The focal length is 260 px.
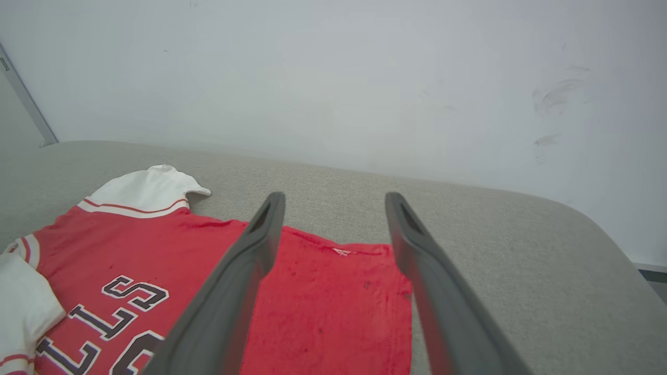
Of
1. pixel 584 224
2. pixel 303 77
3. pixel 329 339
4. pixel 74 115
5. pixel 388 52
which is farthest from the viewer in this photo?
pixel 74 115

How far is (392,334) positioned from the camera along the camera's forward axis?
8.31 inches

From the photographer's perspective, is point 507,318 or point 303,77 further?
point 303,77

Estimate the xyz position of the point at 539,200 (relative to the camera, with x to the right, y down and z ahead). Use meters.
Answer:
(0.333, 0.024, 0.398)

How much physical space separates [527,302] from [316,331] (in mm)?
204

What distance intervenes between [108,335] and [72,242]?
0.161 metres

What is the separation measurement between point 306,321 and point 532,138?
0.564m

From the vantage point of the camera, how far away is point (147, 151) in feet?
1.742

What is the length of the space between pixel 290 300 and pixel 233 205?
0.561 feet

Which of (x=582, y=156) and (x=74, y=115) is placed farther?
(x=74, y=115)

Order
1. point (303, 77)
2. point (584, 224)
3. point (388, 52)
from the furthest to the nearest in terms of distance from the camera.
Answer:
point (303, 77), point (388, 52), point (584, 224)

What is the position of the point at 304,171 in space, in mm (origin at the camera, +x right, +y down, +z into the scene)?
(-48, -26, 441)

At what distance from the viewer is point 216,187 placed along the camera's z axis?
0.391m

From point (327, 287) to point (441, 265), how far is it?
19.0cm

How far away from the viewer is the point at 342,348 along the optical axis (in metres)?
0.201

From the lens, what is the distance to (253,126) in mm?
645

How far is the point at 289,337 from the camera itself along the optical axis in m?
0.207

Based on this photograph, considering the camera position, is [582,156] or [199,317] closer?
[199,317]

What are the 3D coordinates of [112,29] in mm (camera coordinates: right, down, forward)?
(-536, -383, 594)

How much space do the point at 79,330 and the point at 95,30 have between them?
0.752 m

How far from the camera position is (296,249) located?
0.915 feet

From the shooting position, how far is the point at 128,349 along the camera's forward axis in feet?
0.647

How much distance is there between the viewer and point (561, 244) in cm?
30.6
